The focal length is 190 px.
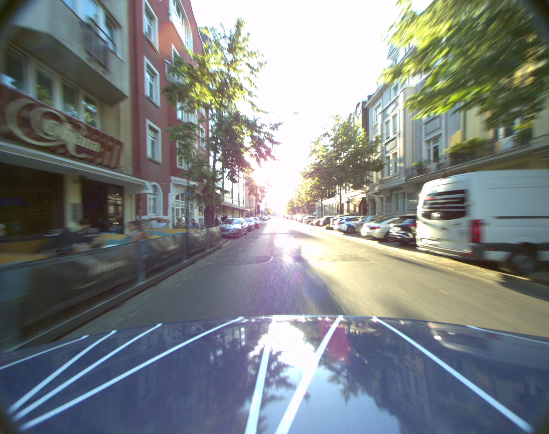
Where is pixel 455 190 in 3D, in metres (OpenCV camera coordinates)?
(4.80, -0.76, 5.13)

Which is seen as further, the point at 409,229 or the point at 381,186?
the point at 381,186

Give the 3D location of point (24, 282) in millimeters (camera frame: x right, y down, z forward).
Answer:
(-2769, 700, 2126)

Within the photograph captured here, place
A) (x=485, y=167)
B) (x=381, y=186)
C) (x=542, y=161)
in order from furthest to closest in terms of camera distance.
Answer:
(x=381, y=186) → (x=485, y=167) → (x=542, y=161)

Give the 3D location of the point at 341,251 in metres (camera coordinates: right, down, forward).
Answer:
(3.17, 1.52, 9.20)

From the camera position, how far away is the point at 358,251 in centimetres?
910

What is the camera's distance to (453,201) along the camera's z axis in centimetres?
520

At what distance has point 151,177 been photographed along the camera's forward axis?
460 inches

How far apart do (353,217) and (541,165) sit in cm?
971

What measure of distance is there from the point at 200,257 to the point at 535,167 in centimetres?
1558

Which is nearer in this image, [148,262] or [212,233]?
[148,262]

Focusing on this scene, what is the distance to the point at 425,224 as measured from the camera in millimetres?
6113

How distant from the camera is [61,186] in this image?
683 centimetres

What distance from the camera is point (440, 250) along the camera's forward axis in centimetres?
556

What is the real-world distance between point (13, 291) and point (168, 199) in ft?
41.4

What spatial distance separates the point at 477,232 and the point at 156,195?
1497 cm

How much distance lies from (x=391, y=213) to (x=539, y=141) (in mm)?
12408

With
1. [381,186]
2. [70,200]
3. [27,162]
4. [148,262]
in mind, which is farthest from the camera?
[381,186]

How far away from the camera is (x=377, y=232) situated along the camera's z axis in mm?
10773

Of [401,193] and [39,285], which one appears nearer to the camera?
[39,285]

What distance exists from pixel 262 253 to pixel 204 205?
333cm

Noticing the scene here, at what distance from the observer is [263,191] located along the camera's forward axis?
3261 centimetres

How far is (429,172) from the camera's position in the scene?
50.2 feet
